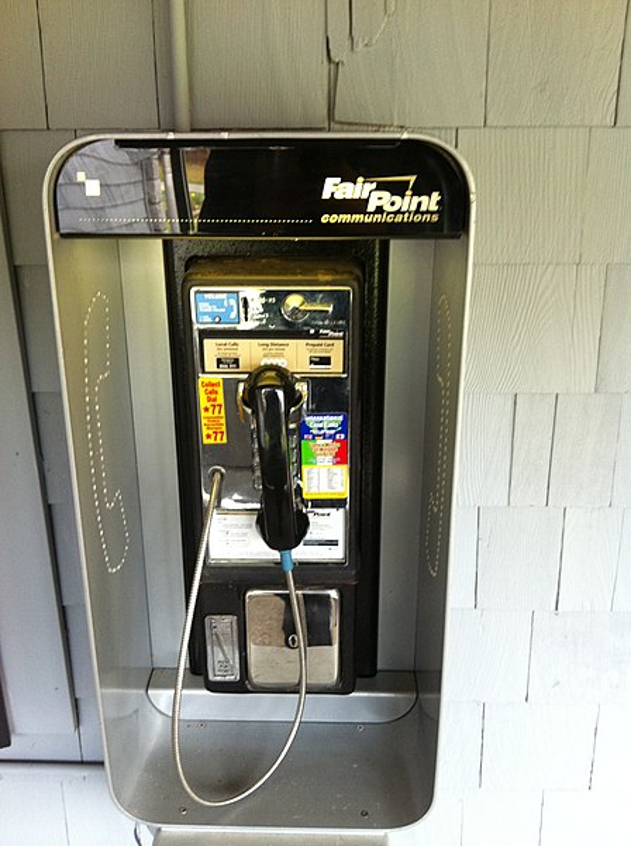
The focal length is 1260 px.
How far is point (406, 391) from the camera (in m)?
1.551
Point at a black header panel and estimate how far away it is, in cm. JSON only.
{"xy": [264, 188], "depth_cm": 127.4}
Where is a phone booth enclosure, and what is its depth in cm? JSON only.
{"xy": [355, 444], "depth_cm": 142.9}
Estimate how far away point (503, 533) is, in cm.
160.4
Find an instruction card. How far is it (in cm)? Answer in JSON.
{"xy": [324, 456], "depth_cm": 142.7}
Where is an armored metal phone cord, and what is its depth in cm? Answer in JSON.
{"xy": [185, 647], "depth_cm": 142.8}
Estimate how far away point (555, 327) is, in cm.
152.9
